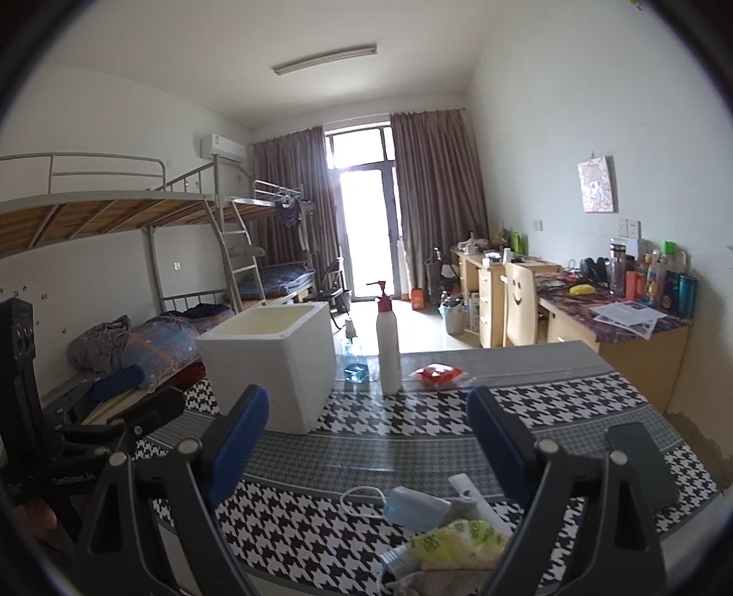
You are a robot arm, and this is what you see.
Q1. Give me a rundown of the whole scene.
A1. It's a dorm-style room with metal bunk beds on the left and cluttered wooden desks along the right wall. In front is a table with a houndstooth-patterned cover holding a white foam box, a pump bottle and some small packets. A bright glass door sits at the back, and dark gripper parts with blue pads show in the foreground.

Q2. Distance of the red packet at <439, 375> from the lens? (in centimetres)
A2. 46.2

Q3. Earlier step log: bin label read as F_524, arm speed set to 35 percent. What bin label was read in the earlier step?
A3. F_524

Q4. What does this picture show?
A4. A wide-angle gripper view over a patterned table in a lived-in room with bunk beds and desks.

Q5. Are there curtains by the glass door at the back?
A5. Yes, there are.

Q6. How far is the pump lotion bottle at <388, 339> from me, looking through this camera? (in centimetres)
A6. 44.2

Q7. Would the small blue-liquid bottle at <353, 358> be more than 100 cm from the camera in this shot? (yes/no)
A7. no

